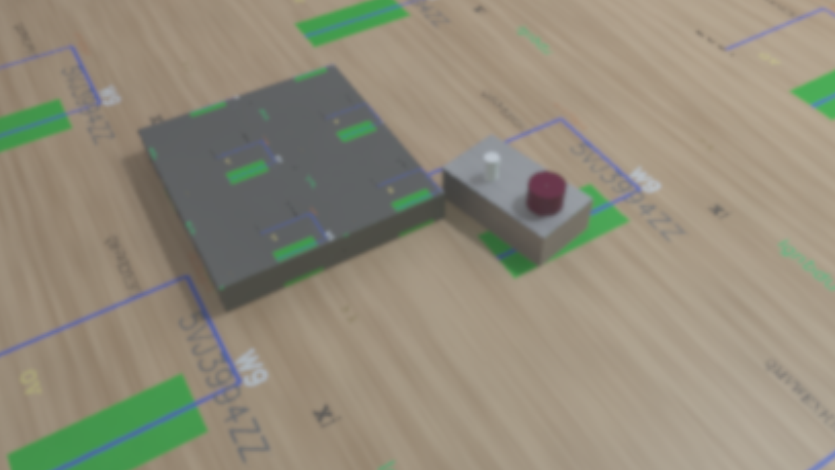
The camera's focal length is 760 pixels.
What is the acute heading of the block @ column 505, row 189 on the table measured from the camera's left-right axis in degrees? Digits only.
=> 47
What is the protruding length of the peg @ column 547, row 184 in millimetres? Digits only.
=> 14
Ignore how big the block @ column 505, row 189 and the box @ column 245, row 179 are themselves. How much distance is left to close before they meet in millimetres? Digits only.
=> 8
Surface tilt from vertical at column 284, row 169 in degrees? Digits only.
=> 90
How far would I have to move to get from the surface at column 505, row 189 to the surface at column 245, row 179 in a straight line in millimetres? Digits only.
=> 147
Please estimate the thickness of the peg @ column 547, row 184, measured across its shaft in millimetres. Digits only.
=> 21
